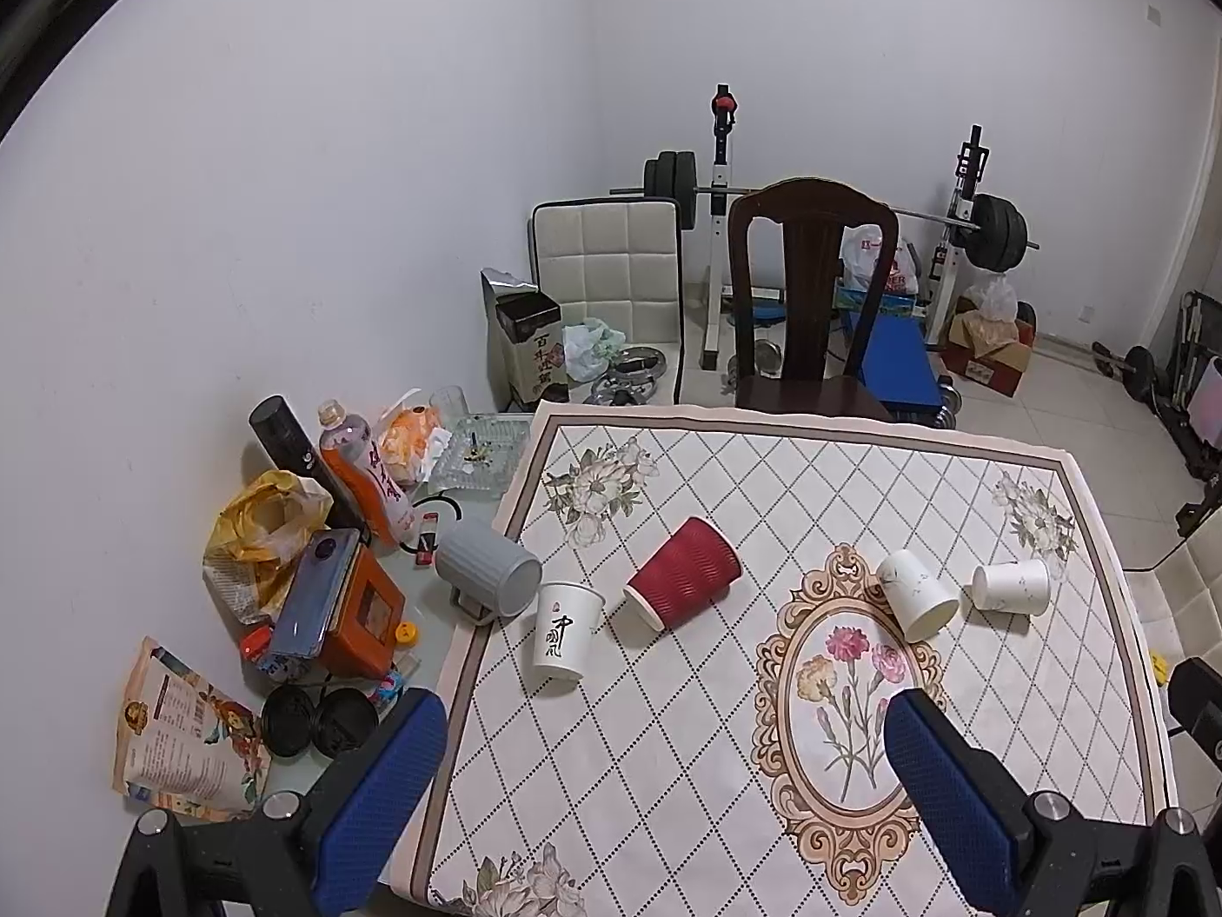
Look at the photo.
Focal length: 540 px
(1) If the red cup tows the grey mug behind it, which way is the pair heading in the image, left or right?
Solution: Right.
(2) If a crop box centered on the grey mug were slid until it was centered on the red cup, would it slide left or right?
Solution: Right.
